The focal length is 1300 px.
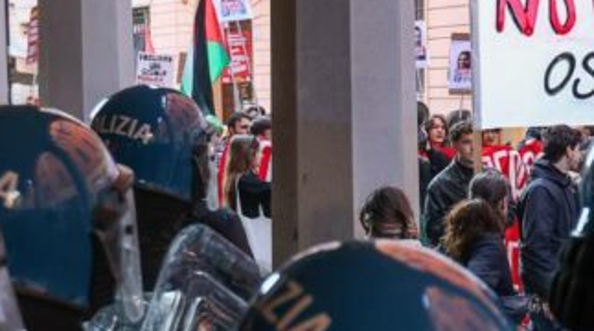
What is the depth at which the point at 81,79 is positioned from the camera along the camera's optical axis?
28.9ft

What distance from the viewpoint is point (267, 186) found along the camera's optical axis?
28.5ft

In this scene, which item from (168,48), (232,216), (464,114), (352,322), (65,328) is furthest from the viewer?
(168,48)

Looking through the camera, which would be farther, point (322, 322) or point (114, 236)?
point (114, 236)

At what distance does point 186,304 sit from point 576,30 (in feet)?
11.2

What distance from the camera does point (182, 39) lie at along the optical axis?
78.0 ft

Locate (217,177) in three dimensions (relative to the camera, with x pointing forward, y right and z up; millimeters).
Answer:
(11029, -666, -101)

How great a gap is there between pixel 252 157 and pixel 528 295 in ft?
9.67

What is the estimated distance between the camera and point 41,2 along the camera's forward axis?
8996 millimetres

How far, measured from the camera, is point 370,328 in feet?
5.33

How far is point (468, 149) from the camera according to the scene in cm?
816

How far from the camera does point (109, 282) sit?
2403 millimetres

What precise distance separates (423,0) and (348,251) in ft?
53.4

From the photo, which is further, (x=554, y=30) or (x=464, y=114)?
(x=464, y=114)

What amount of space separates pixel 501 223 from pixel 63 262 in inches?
148

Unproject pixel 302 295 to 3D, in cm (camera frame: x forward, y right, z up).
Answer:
(171, 1, -17)

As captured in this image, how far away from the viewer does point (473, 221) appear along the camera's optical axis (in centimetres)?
574

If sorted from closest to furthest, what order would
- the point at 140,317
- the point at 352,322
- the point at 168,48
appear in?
the point at 352,322 < the point at 140,317 < the point at 168,48

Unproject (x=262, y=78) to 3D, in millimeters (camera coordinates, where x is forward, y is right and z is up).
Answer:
(22095, -588, 1483)

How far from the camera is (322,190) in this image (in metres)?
5.61

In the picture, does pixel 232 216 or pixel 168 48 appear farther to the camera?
pixel 168 48

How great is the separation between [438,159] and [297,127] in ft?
15.1

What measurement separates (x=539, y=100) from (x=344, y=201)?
0.93 metres
